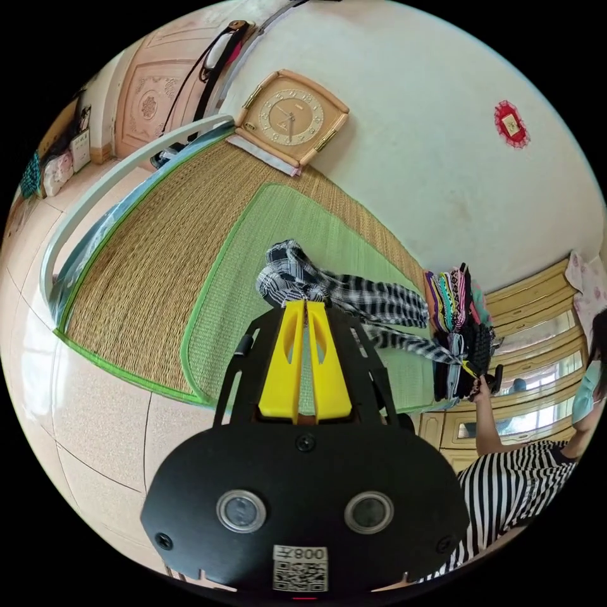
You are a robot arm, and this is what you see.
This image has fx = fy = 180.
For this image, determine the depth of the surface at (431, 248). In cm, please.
98
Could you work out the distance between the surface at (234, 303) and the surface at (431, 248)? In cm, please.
124
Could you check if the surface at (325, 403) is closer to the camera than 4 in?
Yes
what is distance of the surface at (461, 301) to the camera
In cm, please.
84
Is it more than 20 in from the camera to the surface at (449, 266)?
Yes
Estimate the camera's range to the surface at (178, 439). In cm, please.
57
